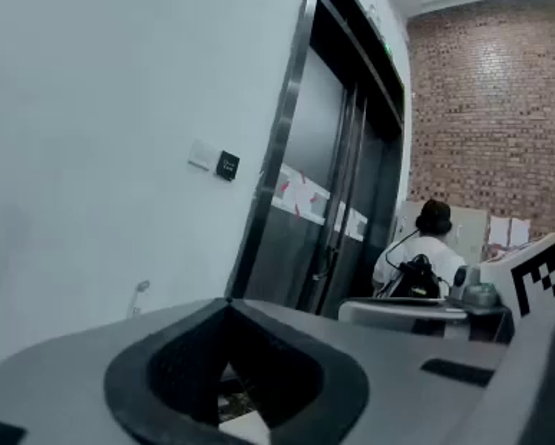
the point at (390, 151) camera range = 2.3 m
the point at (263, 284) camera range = 1.2 m
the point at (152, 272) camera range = 0.6 m
